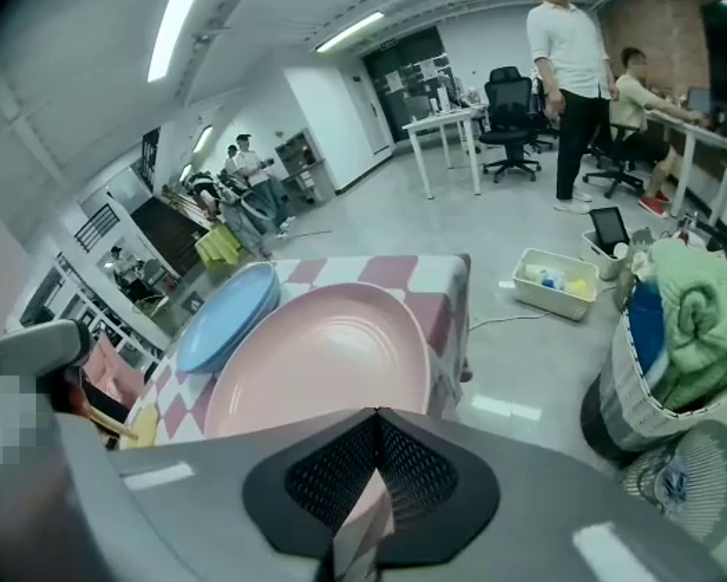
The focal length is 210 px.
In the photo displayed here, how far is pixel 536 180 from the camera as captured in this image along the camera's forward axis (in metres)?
1.615

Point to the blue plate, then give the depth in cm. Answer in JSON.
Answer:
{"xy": [229, 319], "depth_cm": 38.5}

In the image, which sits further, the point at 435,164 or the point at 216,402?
the point at 435,164

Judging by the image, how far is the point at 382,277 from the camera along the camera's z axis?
11.24 inches

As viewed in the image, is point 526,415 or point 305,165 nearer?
point 526,415

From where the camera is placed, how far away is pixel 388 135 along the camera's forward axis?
14.954 feet

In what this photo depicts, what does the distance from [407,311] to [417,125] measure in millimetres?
2107

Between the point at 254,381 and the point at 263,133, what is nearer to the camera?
the point at 254,381

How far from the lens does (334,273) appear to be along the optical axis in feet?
1.145

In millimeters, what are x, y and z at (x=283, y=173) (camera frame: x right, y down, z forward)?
(-1634, -2369, 3877)

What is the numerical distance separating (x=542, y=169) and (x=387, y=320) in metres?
2.893

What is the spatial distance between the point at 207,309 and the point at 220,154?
6.107 metres

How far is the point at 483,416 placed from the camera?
60.9 centimetres

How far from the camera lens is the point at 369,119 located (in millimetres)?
4062

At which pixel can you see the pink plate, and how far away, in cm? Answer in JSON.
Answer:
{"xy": [326, 363], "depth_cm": 22.4}

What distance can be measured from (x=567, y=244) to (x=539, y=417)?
1.088 metres

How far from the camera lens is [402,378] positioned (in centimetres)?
16.7

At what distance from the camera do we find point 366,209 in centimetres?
258.4

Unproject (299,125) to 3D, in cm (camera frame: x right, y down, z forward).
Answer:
(-113.0, -286.3, 309.1)
